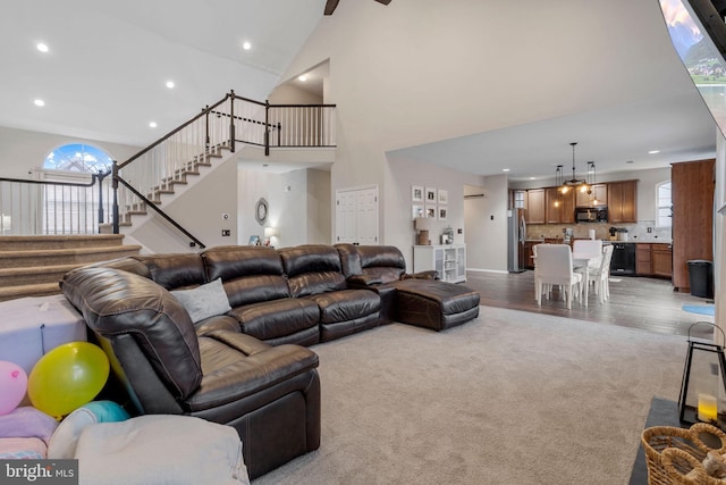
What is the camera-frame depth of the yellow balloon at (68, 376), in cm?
125.2
